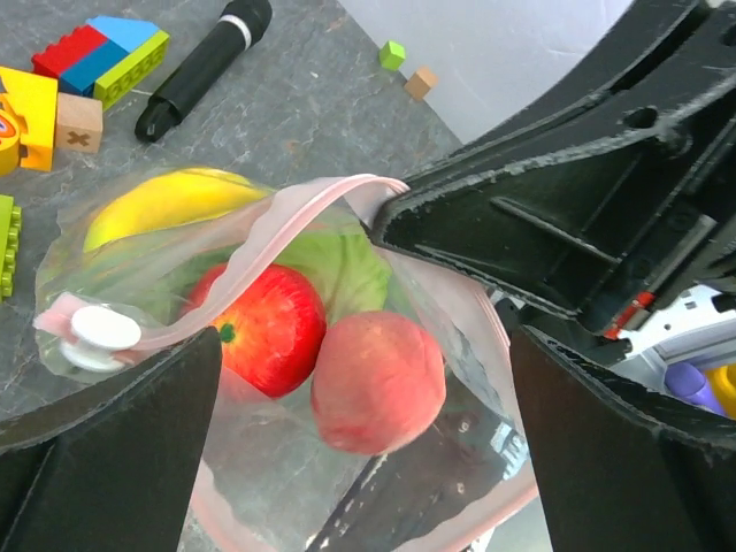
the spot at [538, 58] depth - 62.6 centimetres
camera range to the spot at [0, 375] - 30.6 centimetres
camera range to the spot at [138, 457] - 9.5 centimetres
